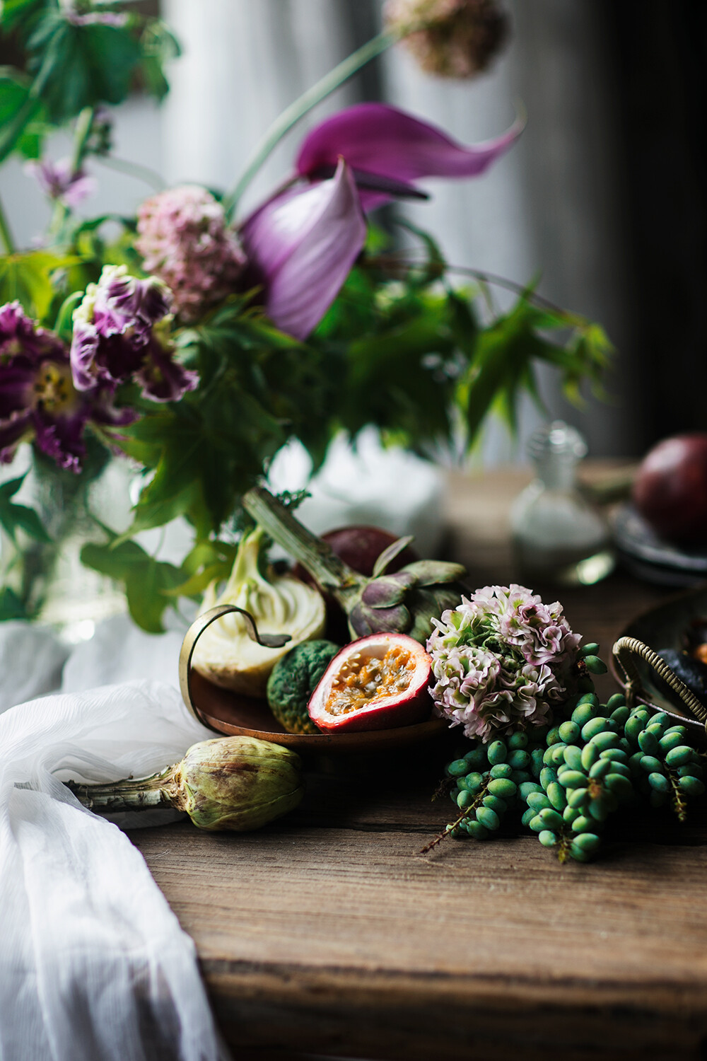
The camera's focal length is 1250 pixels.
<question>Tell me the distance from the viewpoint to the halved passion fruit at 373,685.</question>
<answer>From where the picture was taken, the halved passion fruit at 373,685 is about 66.2 cm away.</answer>
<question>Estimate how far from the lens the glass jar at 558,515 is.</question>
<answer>Looking through the camera, the glass jar at 558,515 is about 94.5 cm away.</answer>
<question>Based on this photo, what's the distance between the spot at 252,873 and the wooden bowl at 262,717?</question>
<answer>Measured in 3D, the distance from the spot at 252,873 to the wooden bowl at 262,717 is 11.3 cm.</answer>
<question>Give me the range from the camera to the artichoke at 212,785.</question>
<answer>The camera is separated from the artichoke at 212,785 by 63.3 cm.</answer>
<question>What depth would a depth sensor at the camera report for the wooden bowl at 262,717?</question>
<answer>In this image, the depth of the wooden bowl at 262,717 is roughly 71.2 cm.</answer>
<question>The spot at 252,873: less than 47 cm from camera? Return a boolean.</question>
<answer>False</answer>
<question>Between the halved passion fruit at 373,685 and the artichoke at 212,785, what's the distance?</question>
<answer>The distance from the halved passion fruit at 373,685 to the artichoke at 212,785 is 9.9 cm.</answer>
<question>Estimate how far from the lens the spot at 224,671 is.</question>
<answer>The estimated depth of the spot at 224,671 from the camera is 71.1 cm.</answer>
